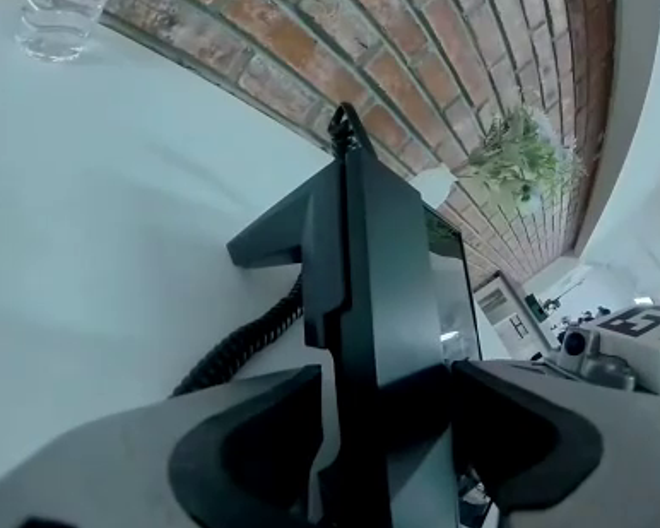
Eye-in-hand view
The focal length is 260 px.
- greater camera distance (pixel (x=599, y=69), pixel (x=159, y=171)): pixel (x=599, y=69)
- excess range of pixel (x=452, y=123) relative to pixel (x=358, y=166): 34.0 cm
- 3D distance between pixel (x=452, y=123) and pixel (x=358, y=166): 47.4 cm
